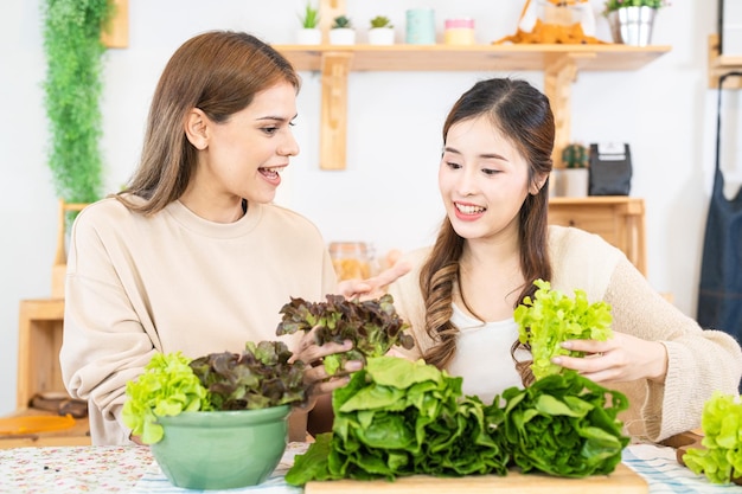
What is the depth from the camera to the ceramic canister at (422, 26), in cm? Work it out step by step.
Opposite edges: (420, 8), (420, 44)
Real span across the view ≈ 14.4 cm
Span in pixels = 44 - 8 = 36 px
Focal length ≈ 960 px
Depth = focal length * real span / span in pixels = 960 * 14.4 / 36 = 384.0 cm
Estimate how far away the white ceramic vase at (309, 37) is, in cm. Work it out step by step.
Opposite edges: (296, 36), (321, 36)
Real span across the view ≈ 9.9 cm
Span in pixels = 321 - 296 = 25 px
Depth = focal length * real span / span in pixels = 960 * 9.9 / 25 = 380.2 cm
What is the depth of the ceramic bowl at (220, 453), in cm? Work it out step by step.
Opposite edges: (150, 448), (287, 439)
Real span across the view ≈ 19.3 cm
Span in pixels = sqrt((287 - 150)^2 + (448 - 439)^2) = 137 px
Depth = focal length * real span / span in pixels = 960 * 19.3 / 137 = 135.2 cm
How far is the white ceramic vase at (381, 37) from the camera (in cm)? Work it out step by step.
Opposite edges: (367, 36), (395, 36)
Real span across the view ≈ 11.0 cm
Span in pixels = 395 - 367 = 28 px
Depth = focal length * real span / span in pixels = 960 * 11.0 / 28 = 377.1 cm
